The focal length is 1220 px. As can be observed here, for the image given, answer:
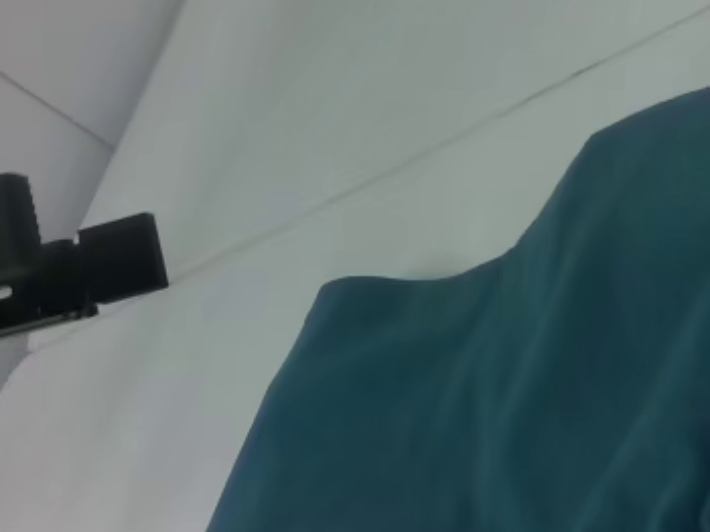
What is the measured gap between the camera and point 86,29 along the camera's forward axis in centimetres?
106.1

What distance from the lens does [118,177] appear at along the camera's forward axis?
99.4 cm

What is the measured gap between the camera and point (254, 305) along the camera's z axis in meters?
0.636

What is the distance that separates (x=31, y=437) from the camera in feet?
2.679

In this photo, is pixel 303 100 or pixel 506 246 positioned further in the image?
pixel 303 100

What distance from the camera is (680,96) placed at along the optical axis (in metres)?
0.393

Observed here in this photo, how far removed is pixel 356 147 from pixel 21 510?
0.312m

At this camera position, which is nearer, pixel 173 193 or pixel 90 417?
pixel 90 417

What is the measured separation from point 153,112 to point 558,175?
0.609 m

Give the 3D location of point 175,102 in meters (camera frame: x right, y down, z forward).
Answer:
(-0.142, -0.130, 0.982)

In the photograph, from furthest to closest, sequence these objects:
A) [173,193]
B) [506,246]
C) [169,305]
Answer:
[173,193] → [169,305] → [506,246]

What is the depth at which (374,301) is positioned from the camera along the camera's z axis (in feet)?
1.682

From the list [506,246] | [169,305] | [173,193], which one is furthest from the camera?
[173,193]

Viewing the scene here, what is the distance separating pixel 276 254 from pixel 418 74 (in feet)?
0.394

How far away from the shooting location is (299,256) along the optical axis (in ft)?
2.045

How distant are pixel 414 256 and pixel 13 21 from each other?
2.019ft

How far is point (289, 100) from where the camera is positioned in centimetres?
76.5

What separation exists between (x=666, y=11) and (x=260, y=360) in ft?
0.824

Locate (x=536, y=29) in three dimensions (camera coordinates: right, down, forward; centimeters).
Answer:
(8.1, -10.6, 54.5)

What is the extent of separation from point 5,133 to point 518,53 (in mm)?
574

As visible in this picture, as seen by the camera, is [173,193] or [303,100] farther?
[173,193]

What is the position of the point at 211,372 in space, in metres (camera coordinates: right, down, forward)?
(-0.073, 0.055, 0.634)

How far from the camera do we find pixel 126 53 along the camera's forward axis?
3.543ft
